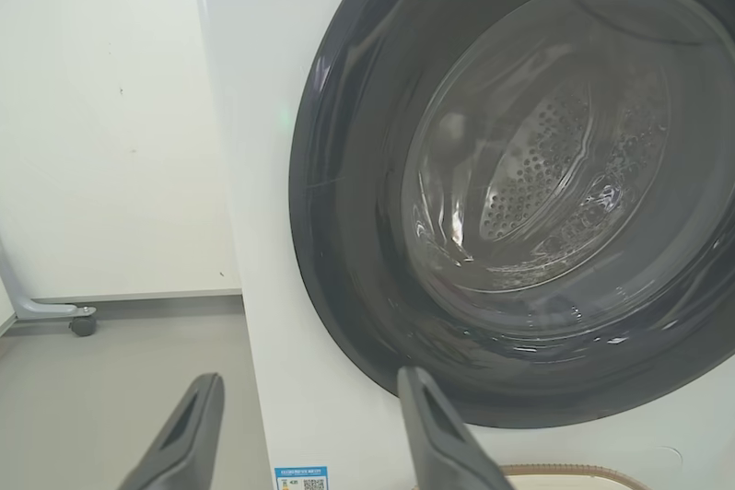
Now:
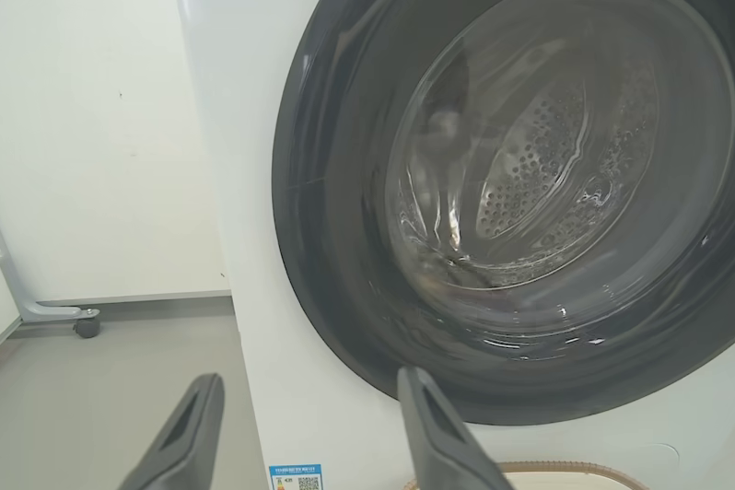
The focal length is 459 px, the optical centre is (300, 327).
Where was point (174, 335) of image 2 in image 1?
[173, 335]
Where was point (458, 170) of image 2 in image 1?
[463, 173]
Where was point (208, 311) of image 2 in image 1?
[207, 311]
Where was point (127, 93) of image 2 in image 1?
[128, 90]
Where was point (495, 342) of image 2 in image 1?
[507, 345]
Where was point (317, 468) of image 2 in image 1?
[323, 470]
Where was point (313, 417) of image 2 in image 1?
[320, 420]
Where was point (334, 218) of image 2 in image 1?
[348, 220]
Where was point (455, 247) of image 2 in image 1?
[459, 249]
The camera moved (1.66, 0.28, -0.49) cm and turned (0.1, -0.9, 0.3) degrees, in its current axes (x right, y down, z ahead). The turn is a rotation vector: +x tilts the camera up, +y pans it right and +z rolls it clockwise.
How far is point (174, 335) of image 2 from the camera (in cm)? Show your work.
Same point in image 1: (173, 335)
Lens distortion: small
With the camera's turn undone = (173, 335) rotated by (-0.1, 0.9, -0.3) degrees = (181, 336)
Shift in x = 181 - 174 = 7 px, too small to triangulate
Depth by eye ≈ 109.7 cm
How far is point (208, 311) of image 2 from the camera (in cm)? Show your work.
Same point in image 1: (207, 311)
Lens distortion: small
With the camera's turn undone = (207, 311) rotated by (-0.1, 0.9, -0.3) degrees = (214, 312)
Shift in x = 214 - 208 = 6 px, too small to triangulate
Depth by eye ≈ 117.2 cm
